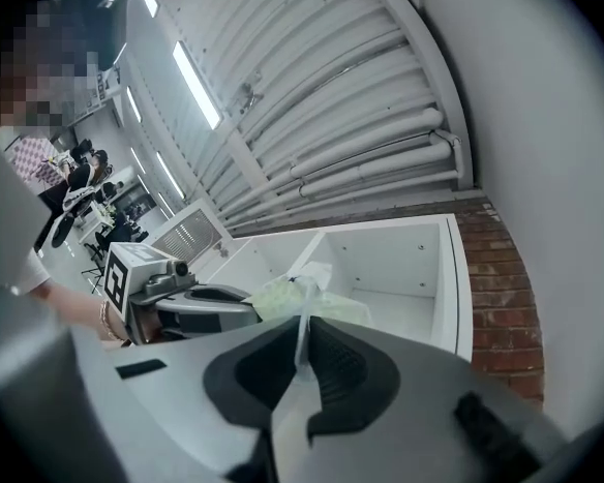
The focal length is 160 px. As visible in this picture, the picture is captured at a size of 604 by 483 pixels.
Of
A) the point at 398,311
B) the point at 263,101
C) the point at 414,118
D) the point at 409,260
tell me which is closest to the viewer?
the point at 409,260

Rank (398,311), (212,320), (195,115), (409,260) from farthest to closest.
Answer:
1. (195,115)
2. (398,311)
3. (409,260)
4. (212,320)

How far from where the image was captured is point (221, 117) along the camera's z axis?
110.4 cm

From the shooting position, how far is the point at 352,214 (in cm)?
111.2

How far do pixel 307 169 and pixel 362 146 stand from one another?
0.407 meters

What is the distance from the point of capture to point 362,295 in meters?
0.472

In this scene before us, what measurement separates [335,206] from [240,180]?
5.574 ft

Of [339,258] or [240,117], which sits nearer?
[339,258]

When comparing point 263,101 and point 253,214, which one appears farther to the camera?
point 253,214

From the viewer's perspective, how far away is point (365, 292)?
47.4 cm

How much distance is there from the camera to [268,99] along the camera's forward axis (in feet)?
3.728

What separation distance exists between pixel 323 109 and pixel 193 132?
2337 millimetres

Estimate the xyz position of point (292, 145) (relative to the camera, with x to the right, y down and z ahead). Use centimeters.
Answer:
(-10.0, -94.5, 138.4)

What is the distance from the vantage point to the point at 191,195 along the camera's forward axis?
10.313 feet

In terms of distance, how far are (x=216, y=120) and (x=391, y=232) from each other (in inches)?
66.89

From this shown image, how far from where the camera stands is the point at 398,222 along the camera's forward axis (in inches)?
11.28

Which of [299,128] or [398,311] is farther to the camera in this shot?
[299,128]

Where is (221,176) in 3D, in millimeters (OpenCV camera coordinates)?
(-1374, -1110, 2386)

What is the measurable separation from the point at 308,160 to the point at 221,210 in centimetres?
291.3

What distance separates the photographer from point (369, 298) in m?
0.450

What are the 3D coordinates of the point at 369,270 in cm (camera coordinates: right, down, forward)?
(18.8, 8.1, 40.7)

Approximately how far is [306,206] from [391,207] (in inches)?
25.87

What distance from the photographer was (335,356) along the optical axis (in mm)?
77
